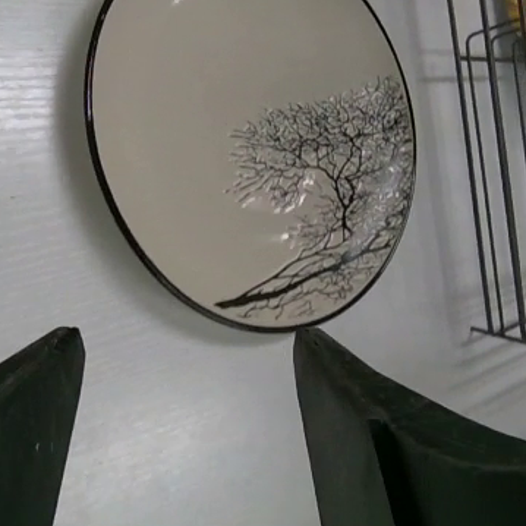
Would a sideways shift to the camera's left take the gripper away from or toward the black tree?
=> away from
From the camera's view, is it false that the black tree is to the left of the gripper?
=> yes
